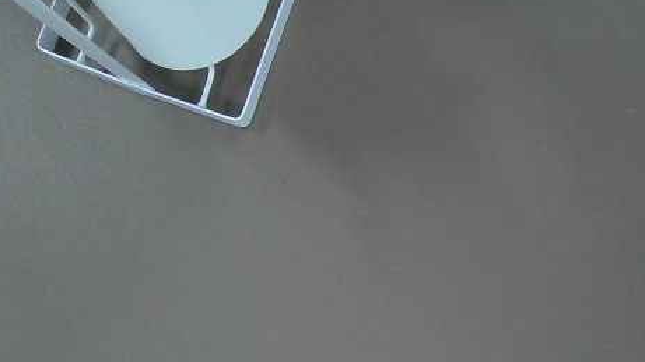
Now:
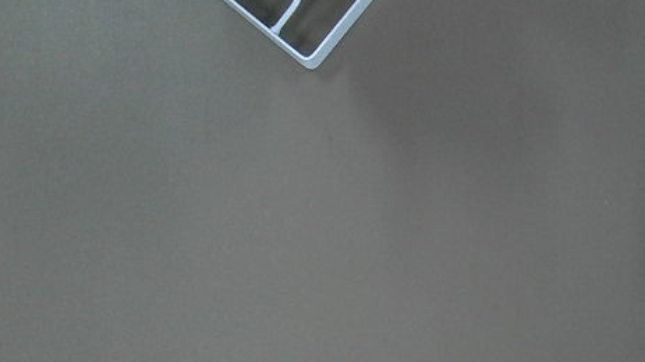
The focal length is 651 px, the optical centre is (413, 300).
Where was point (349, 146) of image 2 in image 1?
[302, 181]
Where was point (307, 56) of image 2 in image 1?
[237, 117]
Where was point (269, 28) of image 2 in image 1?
[196, 105]
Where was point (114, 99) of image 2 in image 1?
[83, 216]
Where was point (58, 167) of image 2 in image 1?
[55, 292]
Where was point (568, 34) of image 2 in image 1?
[457, 14]
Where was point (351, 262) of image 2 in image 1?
[341, 281]
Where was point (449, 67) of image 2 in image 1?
[365, 81]
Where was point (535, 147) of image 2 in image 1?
[464, 122]
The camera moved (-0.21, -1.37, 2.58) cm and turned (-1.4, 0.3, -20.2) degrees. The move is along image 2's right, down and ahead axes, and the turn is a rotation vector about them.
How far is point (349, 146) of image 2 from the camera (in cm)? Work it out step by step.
Same point in image 1: (302, 181)
Lens distortion: small
Without the rotation = (302, 181) rotated by (1.4, -0.3, 20.2) degrees = (349, 133)
Disparity in y = 133 − 146 = -13 px
Pixels from centre = 133 − 300 = -167 px
Depth = (focal length × move down − pixels from centre × move ahead) ÷ disparity = (651 × (-1.37) − (-167) × 2.58) ÷ (-13) = (-891.87 − (-430.86)) ÷ (-13) = -461.01 ÷ (-13) = 35.5 cm
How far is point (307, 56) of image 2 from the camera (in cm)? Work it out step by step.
Same point in image 1: (237, 117)
Lens distortion: small
Without the rotation = (237, 117) rotated by (1.4, -0.3, 20.2) degrees = (309, 49)
Disparity in y = 49 − 56 = -7 px, too small to triangulate
Depth ≈ 35.8 cm
